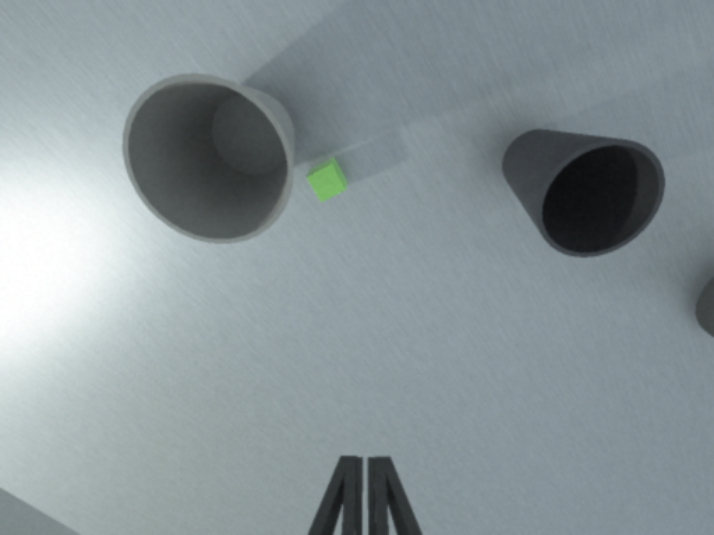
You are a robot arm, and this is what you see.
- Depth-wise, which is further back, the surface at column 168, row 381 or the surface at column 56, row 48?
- The more distant is the surface at column 168, row 381.
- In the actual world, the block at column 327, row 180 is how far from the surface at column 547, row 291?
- That's roughly 216 mm.
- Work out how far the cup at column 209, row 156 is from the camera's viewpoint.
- Roughly 286 mm.
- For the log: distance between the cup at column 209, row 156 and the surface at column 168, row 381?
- 243 mm or so.
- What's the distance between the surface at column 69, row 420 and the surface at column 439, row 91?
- I get 489 mm.
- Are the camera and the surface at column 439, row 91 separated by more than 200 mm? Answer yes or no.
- yes
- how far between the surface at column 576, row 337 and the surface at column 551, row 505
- I get 255 mm.
